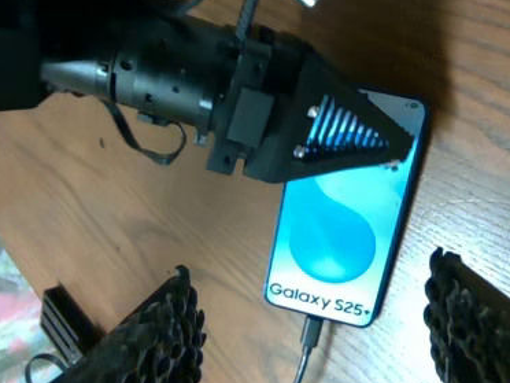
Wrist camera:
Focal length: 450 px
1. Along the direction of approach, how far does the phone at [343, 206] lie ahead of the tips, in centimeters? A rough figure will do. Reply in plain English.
Along the tool axis, the phone at [343, 206] sits beyond the tool tip by 17 centimeters.
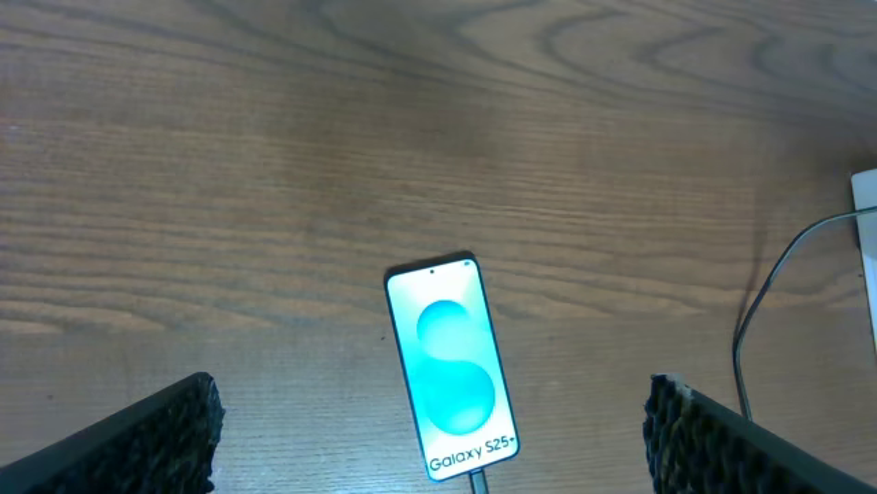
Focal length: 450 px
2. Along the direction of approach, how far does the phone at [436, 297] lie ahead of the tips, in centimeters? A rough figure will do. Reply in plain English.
Along the tool axis, the phone at [436, 297] sits beyond the tool tip by 22 centimeters.
